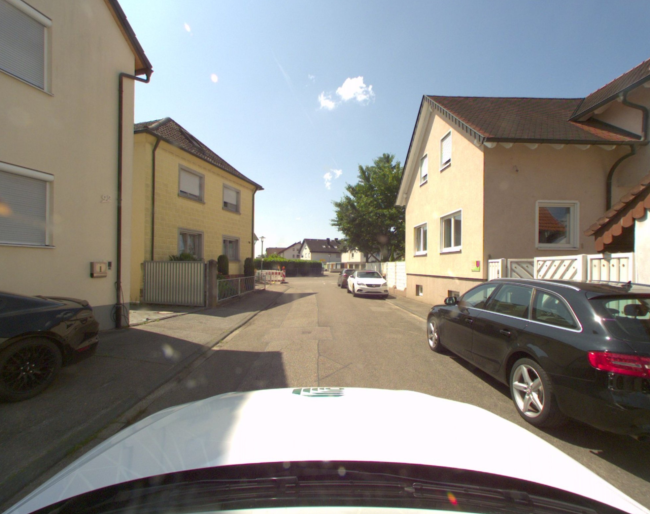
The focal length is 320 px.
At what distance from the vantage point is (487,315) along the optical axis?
13.9 ft

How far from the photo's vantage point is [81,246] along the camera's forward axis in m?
6.54

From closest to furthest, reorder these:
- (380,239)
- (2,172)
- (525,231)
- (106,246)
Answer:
1. (2,172)
2. (106,246)
3. (525,231)
4. (380,239)

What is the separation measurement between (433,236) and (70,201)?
39.1 ft

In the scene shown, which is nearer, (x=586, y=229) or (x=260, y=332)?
(x=586, y=229)

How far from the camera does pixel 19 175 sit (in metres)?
5.63

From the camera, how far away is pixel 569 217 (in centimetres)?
1005

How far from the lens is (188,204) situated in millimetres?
15030

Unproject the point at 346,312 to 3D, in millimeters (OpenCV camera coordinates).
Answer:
(693, 1826, 10596)

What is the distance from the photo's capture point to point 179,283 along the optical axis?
1169 cm

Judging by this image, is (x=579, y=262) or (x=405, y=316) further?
(x=405, y=316)

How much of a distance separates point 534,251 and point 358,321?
563 cm

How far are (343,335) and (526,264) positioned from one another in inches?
198

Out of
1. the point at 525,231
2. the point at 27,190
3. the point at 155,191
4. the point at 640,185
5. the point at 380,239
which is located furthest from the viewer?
the point at 380,239

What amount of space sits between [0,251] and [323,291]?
52.6ft

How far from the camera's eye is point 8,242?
17.4 ft

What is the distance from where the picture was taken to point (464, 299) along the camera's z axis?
517 cm

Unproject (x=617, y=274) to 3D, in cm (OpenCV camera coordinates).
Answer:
(443, 27, 502)

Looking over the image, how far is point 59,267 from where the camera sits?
6.11 m

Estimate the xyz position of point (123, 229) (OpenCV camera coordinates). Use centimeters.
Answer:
(-484, -64, 752)

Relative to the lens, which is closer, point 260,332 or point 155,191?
point 260,332

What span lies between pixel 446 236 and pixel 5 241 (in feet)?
41.6

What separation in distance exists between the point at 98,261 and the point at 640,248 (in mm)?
9500
